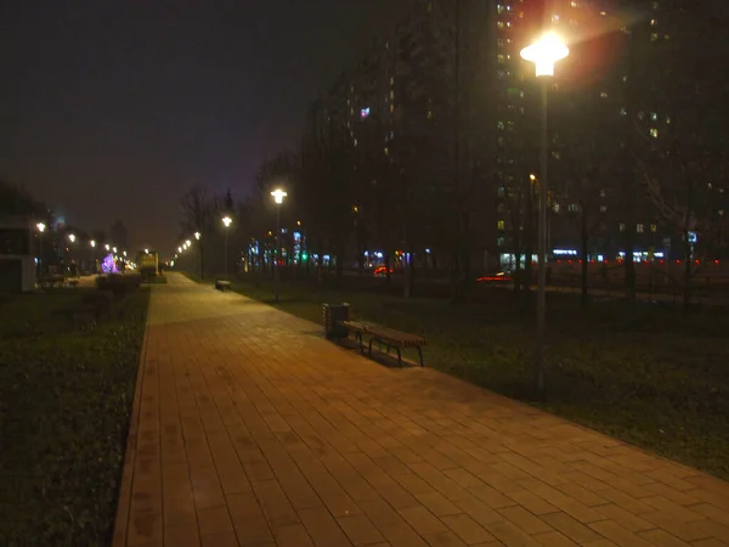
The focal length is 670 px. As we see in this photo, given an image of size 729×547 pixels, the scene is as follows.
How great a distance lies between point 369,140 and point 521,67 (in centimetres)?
1142

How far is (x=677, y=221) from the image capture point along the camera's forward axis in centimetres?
1733

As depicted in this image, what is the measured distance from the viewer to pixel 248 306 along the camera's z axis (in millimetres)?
25281

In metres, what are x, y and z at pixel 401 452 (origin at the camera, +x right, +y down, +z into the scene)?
(0.35, 1.67, 6.25)

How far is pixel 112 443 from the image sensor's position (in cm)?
666

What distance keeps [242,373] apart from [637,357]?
738 centimetres

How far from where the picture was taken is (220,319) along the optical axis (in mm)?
20234

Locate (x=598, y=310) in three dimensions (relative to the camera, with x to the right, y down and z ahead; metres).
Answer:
(7.95, 1.26, 22.80)

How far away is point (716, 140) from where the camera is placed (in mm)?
16141

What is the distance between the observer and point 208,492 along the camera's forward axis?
5164 millimetres

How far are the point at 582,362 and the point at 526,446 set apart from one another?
6079mm

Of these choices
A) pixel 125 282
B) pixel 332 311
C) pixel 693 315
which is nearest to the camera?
pixel 332 311

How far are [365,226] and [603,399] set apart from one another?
32.0 m

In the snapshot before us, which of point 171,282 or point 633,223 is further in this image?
point 171,282

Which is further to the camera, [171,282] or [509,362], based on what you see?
[171,282]

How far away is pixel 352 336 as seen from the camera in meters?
15.6

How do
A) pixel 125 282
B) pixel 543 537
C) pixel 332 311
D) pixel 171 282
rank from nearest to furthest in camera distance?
pixel 543 537
pixel 332 311
pixel 125 282
pixel 171 282

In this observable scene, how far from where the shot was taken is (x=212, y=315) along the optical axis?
21547 mm

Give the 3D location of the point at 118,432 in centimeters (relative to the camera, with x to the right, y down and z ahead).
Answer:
(-262, 169, 713)

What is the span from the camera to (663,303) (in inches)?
1065

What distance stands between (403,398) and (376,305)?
17.9 m

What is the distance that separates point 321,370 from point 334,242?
3184 centimetres

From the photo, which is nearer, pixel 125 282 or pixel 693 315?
pixel 693 315
